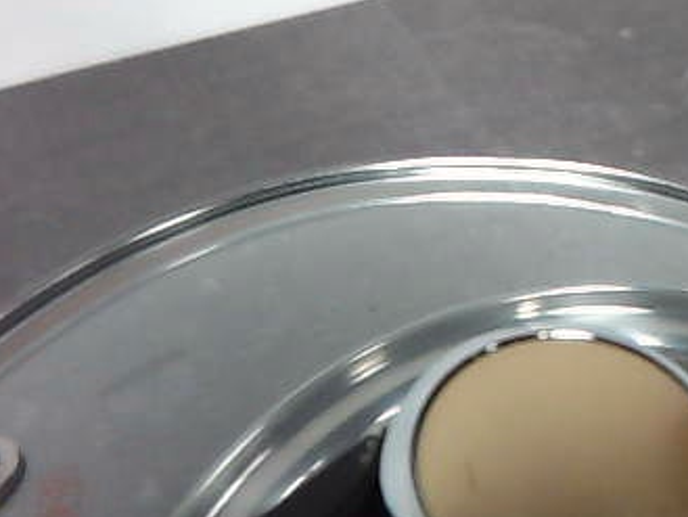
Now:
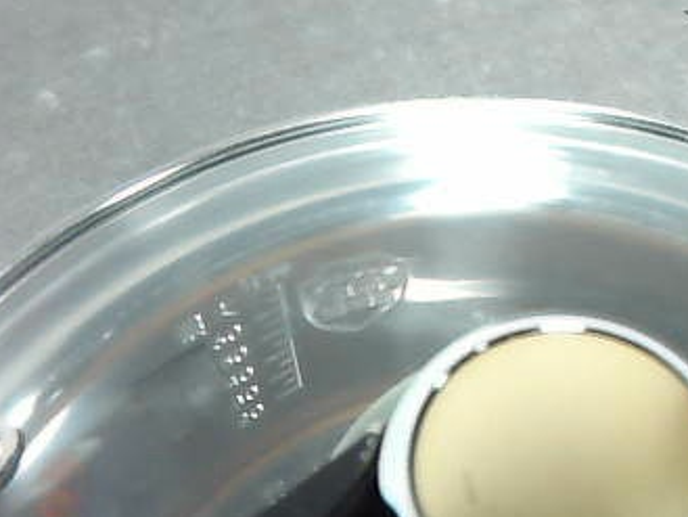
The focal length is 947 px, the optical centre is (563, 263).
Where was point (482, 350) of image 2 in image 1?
moved
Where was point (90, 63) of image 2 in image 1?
hidden
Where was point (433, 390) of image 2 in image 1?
moved
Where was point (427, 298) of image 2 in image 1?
hidden
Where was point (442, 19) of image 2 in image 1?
hidden
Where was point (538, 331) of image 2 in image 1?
moved
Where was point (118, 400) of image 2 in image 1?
hidden
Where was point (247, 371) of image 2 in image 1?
hidden
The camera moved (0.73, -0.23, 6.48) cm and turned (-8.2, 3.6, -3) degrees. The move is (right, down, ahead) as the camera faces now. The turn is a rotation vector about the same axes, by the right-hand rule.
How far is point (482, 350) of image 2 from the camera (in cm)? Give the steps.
Same point in image 1: it moved, so can't triangulate
Depth by eye ~ 11.5 cm
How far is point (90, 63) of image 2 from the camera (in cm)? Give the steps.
Same point in image 1: hidden, so can't triangulate
Depth by eye ~ 41.8 cm
